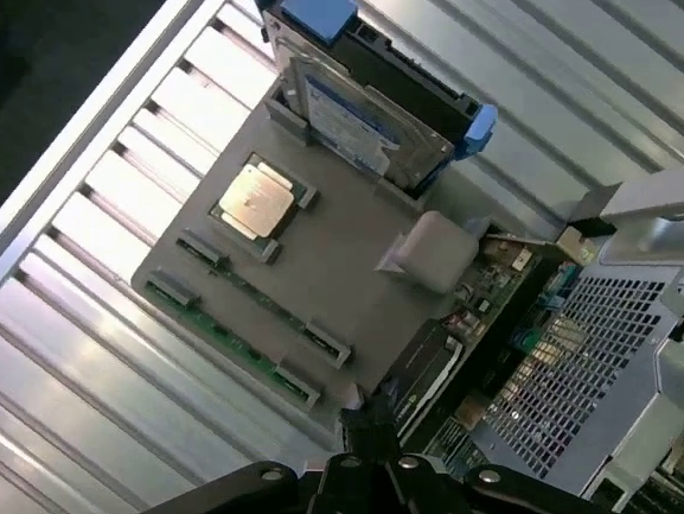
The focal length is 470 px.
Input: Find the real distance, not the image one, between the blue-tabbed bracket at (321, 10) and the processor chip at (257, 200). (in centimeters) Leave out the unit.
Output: 15.9
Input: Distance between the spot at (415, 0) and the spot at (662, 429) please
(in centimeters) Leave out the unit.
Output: 32.6
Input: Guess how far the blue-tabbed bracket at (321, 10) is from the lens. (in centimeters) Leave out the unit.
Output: 19.2
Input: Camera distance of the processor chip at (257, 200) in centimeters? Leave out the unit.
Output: 32.8
